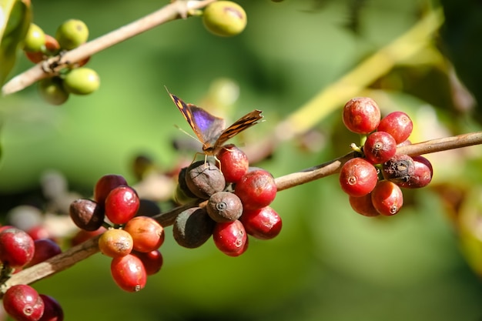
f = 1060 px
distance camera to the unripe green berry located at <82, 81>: 0.42 m.
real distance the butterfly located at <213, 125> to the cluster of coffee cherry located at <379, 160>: 0.06 m.
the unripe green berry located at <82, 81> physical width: 0.01 m.
